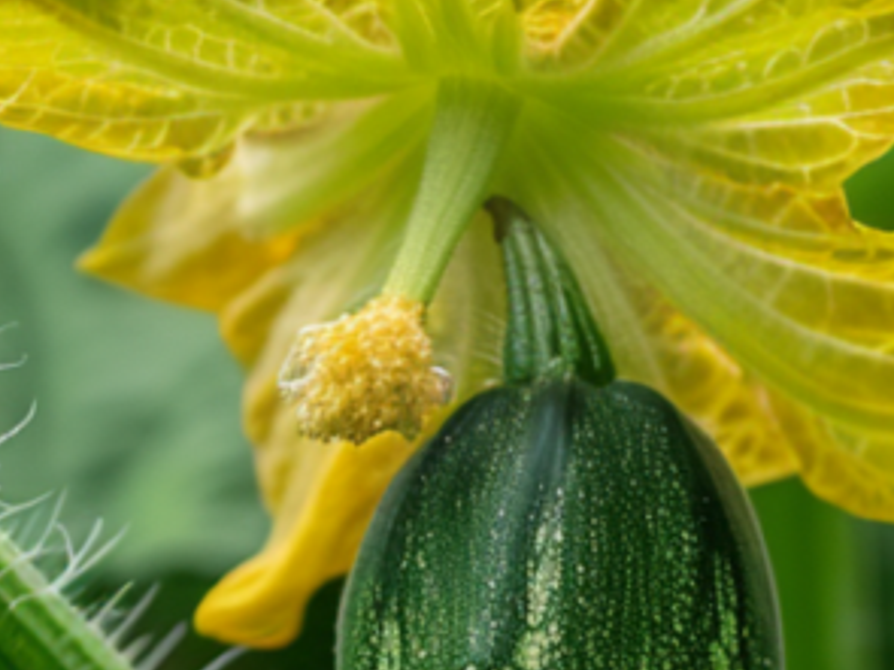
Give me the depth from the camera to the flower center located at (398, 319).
0.319 m.
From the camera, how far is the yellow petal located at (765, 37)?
0.317 m.
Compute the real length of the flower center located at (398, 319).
0.027 m.
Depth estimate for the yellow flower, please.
0.330 m.
